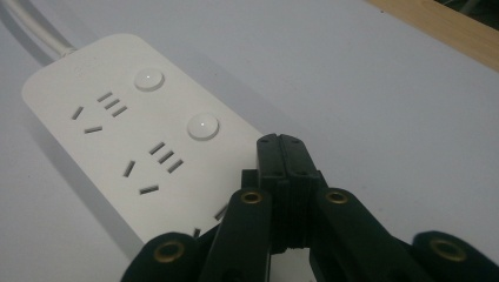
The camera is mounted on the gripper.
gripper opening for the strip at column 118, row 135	6 centimetres
